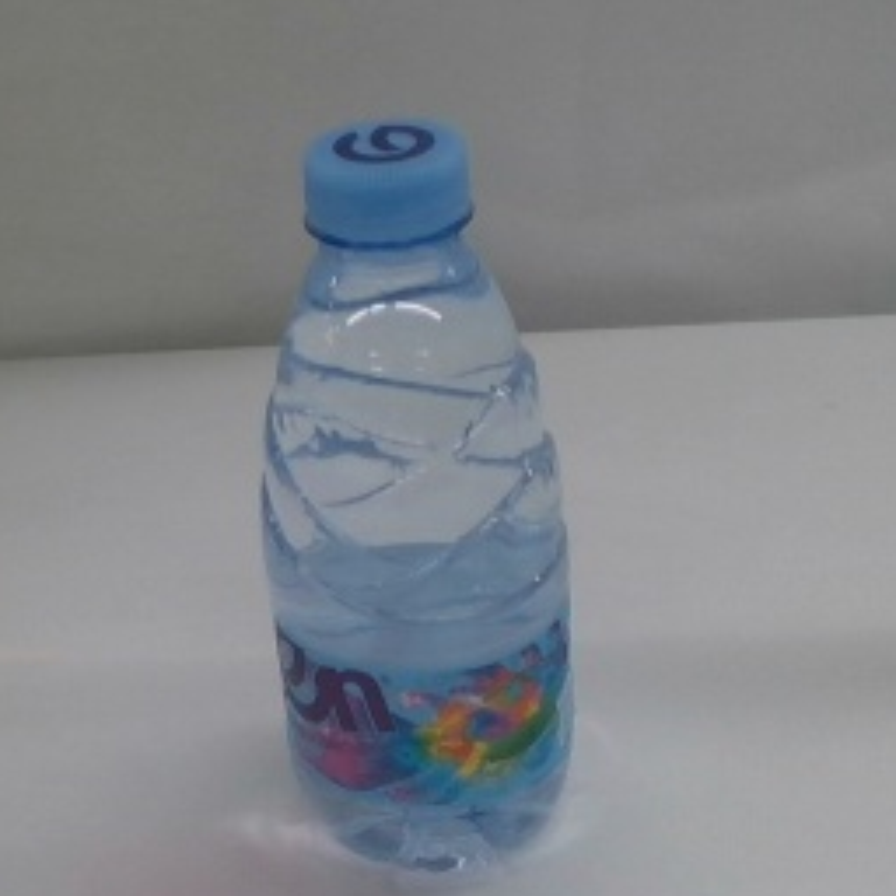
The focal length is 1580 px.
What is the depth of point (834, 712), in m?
0.39
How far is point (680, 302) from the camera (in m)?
0.60
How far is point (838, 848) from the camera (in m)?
0.35
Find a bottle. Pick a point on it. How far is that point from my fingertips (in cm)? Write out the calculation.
Where the fingertips would meet: pixel (342, 778), depth: about 11.9 cm
Bottle: pixel (414, 512), depth: about 30.6 cm
Ahead = object depth - fingertip depth = 30.6 - 11.9 = 18.7 cm
Right of the fingertips: about 2.6 cm
Down from the fingertips: about -0.1 cm
Straight-line distance = sqrt(ahead^2 + right^2 + down^2) = sqrt(18.7^2 + 2.6^2 + (-0.1)^2) = 18.9 cm
